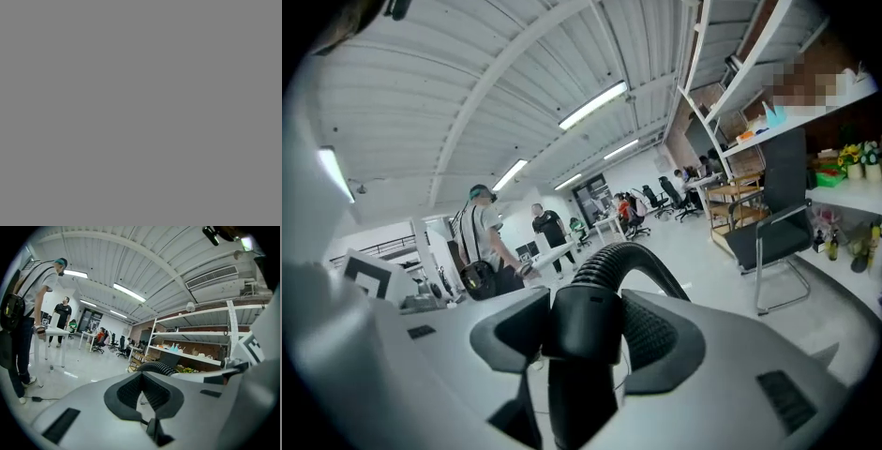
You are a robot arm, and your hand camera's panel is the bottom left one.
distance from camera to point <179, 356>: 1.09 metres.
distance from camera to point <202, 317>: 1.08 metres.
distance from camera to point <103, 338>: 2.91 metres.
distance from camera to point <90, 295>: 3.12 metres.
distance from camera to point <145, 290>: 2.18 metres.
